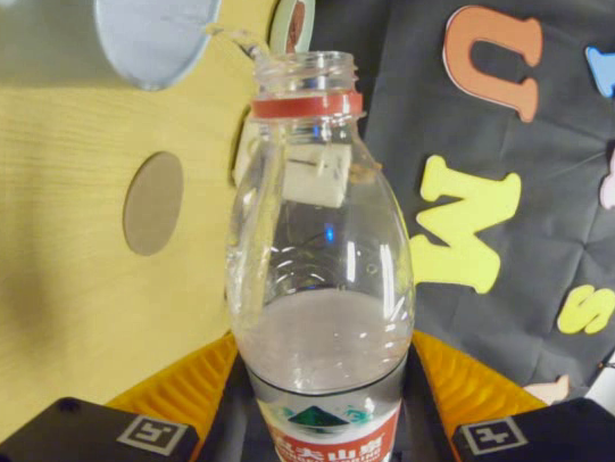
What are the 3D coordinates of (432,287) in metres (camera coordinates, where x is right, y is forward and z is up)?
(0.321, 0.923, -0.174)

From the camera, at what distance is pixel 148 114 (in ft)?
0.98

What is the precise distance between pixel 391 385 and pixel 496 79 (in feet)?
3.22

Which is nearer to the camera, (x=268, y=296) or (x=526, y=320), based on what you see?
(x=268, y=296)

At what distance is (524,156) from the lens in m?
0.86

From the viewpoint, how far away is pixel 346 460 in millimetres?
121

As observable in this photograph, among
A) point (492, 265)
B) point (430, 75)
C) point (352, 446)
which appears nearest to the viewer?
point (352, 446)

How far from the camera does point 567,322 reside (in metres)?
0.97

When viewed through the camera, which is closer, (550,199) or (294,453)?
(294,453)

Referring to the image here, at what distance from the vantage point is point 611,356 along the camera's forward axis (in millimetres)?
1021

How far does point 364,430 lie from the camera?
11.4cm

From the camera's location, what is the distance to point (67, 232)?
0.23 m

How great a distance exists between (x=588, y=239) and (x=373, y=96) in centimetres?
82.7

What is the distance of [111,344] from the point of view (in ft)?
1.04

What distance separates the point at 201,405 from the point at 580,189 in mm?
1157

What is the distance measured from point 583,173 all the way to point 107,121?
3.792ft

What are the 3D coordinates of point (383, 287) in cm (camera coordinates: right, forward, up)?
(2.2, 10.5, -1.9)
